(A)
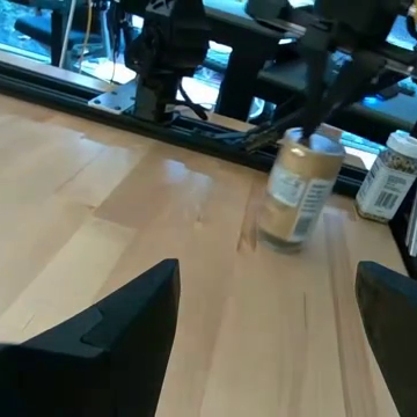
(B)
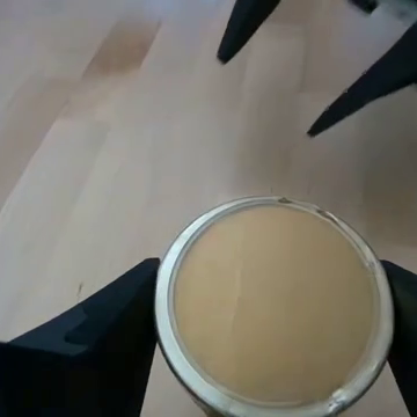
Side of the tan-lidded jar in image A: right.
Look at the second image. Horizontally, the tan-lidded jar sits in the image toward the right.
